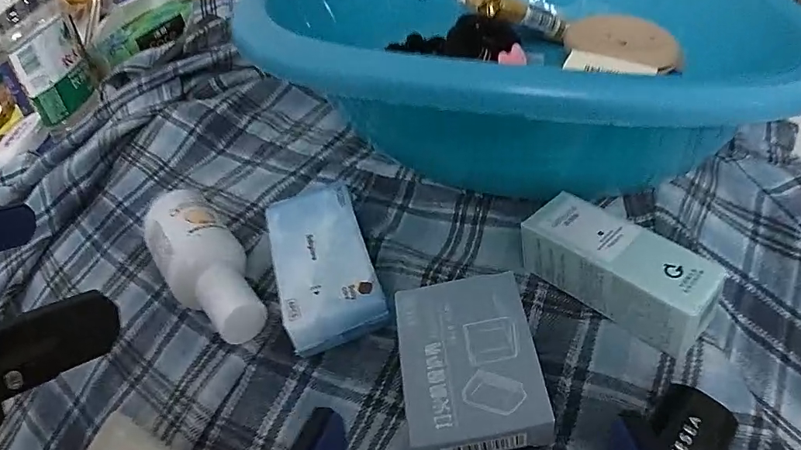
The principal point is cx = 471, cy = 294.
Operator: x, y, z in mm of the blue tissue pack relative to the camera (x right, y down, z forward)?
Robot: -60, -10, 189
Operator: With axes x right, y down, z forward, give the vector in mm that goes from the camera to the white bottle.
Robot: -114, -12, 180
